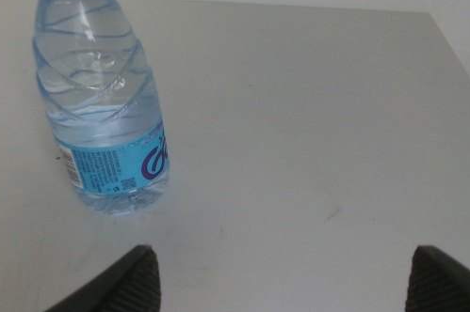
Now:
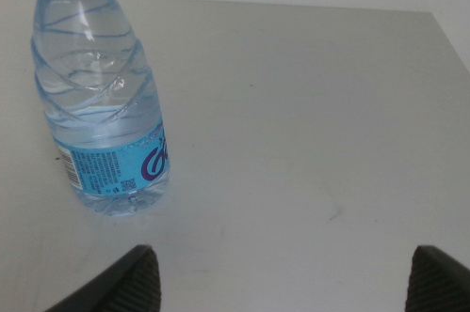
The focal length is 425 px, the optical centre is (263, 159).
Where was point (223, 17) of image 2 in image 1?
[223, 17]
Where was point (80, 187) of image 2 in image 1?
[81, 186]
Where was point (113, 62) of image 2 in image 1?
[114, 62]
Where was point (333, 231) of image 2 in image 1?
[332, 230]
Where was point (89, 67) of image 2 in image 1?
[89, 67]
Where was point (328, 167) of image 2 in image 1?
[327, 167]
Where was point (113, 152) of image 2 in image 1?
[113, 151]
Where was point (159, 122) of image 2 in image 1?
[159, 122]
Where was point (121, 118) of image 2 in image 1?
[122, 118]
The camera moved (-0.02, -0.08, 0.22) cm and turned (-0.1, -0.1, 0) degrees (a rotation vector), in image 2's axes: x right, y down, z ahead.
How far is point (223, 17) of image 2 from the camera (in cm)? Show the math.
Match in image 1: (223, 17)
Lens distortion: small
Corrected for the turn = (223, 17) rotated by (0.1, 0.1, 0) degrees = (224, 16)
Disparity in x = 224 - 223 = 1 px, too small to triangulate
Depth by eye: about 54.3 cm
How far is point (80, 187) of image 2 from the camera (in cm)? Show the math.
Match in image 1: (81, 186)
Lens distortion: small
Corrected for the turn = (81, 186) rotated by (0.1, 0.1, 0) degrees = (82, 185)
Disparity in x = 82 - 80 = 2 px, too small to triangulate
Depth by eye: about 26.4 cm
